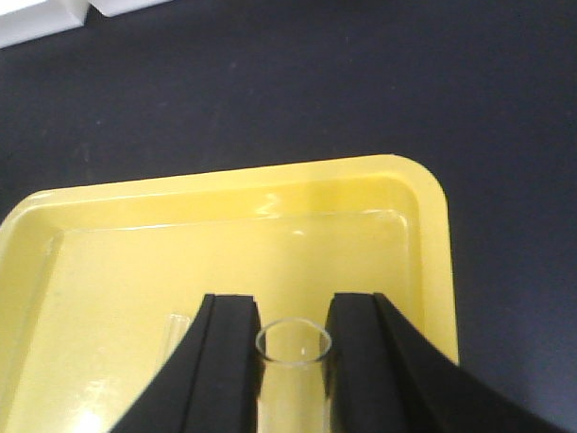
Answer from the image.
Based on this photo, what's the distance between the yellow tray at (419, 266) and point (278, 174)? 10.4 cm
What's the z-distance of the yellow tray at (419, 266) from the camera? 24.1 cm
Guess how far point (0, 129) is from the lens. 47.9 cm
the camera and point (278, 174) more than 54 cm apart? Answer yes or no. no
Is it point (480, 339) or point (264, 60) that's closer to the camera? point (480, 339)
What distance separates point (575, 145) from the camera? 26.5 cm
